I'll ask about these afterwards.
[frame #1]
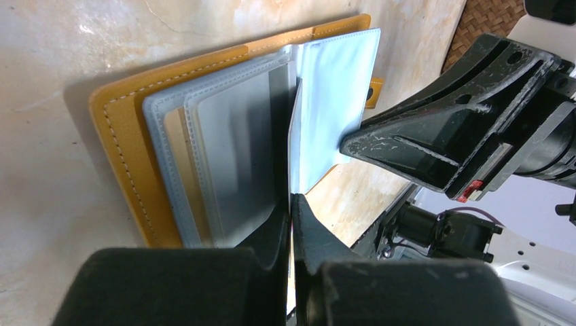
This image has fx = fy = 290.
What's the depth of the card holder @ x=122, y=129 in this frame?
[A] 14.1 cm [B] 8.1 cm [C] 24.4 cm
[B]

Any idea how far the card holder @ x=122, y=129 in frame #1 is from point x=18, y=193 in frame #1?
2.8 cm.

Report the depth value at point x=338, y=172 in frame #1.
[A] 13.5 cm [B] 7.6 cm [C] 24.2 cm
[C]

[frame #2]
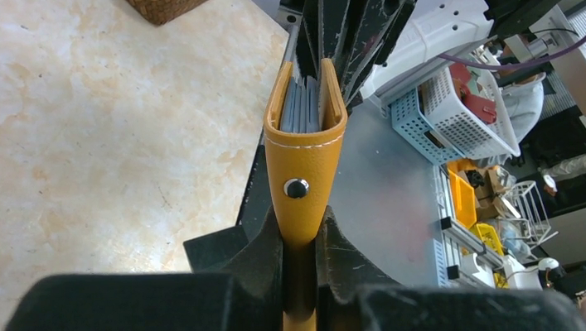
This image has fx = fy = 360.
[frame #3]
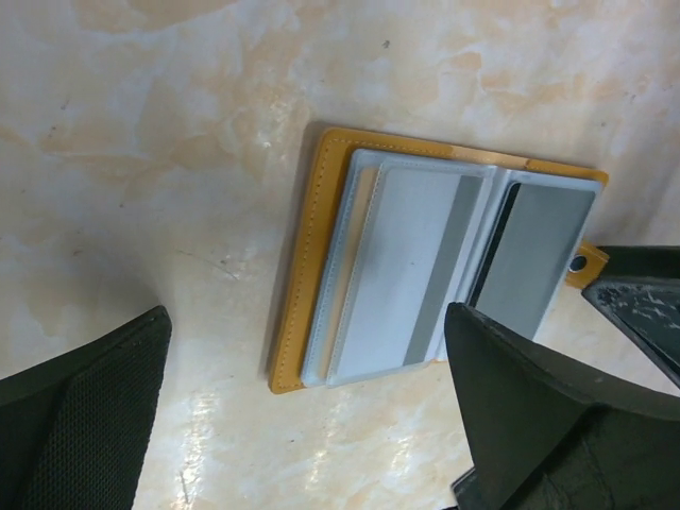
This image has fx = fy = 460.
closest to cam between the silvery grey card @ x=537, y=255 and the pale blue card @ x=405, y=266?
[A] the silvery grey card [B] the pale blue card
[B]

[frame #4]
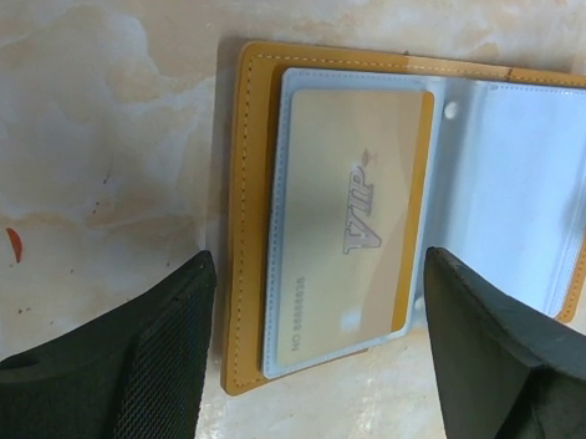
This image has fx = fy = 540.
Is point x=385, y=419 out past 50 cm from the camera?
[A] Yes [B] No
[B]

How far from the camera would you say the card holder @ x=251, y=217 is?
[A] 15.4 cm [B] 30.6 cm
[A]

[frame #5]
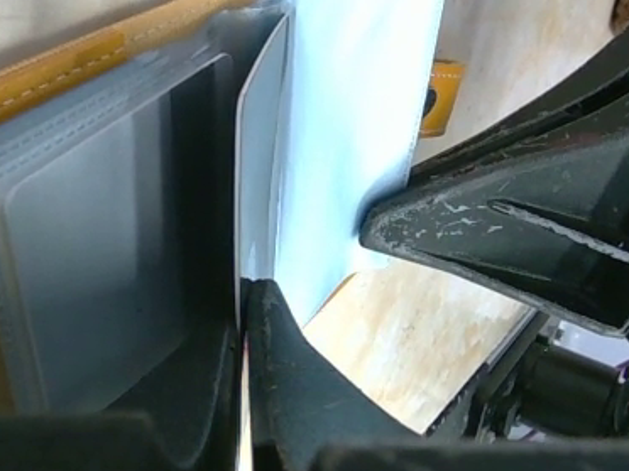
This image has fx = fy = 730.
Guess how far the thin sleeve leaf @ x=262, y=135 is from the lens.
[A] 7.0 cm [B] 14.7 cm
[B]

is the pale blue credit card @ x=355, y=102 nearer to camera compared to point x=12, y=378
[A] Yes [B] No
[B]

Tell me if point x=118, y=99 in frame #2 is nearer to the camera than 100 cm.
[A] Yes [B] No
[A]

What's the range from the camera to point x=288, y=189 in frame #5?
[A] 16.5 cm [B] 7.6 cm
[A]

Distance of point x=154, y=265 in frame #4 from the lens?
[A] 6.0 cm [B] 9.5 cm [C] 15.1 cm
[C]

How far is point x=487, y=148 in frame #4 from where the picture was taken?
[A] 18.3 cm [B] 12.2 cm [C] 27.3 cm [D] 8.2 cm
[A]

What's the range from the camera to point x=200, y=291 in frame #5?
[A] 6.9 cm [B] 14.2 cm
[B]

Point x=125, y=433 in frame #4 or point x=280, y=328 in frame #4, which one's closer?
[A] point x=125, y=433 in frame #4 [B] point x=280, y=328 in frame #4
[A]

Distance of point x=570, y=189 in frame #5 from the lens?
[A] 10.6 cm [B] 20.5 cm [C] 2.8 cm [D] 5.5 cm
[B]

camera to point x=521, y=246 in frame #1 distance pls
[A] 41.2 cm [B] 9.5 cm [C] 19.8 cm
[A]

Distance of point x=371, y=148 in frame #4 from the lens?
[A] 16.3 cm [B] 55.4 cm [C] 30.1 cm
[A]

